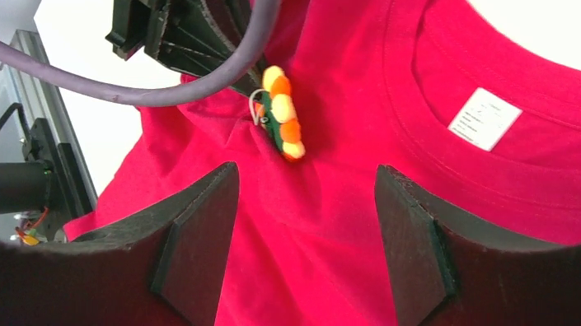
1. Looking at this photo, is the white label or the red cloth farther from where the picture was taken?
The red cloth.
